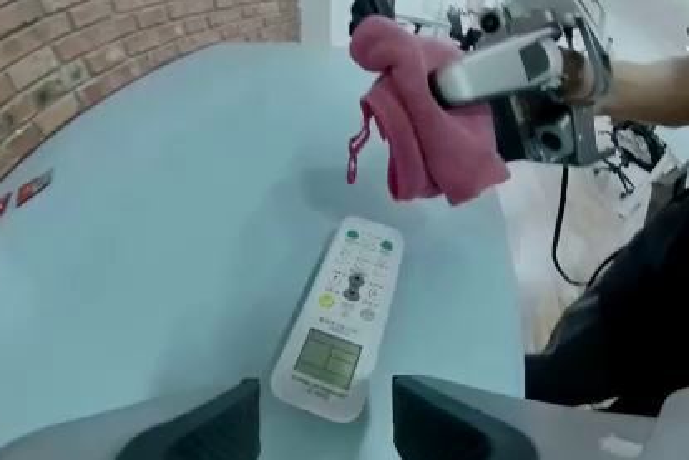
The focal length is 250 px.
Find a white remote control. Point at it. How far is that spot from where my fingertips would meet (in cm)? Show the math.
Where the fingertips would meet: at (340, 371), depth ≈ 11.0 cm
White remote control: at (342, 322), depth ≈ 13.8 cm
Forward = object depth − fingertip depth = 13.8 − 11.0 = 2.8 cm
Right of the fingertips ≈ 0.3 cm
Down from the fingertips ≈ -1.6 cm
Straight-line distance = √(forward² + right² + down²) = √(2.8² + 0.3² + (-1.6)²) = 3.2 cm
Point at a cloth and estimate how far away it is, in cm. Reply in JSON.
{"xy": [427, 123], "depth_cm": 11.8}
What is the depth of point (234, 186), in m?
0.23
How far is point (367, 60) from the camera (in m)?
0.13
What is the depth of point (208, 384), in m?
0.13
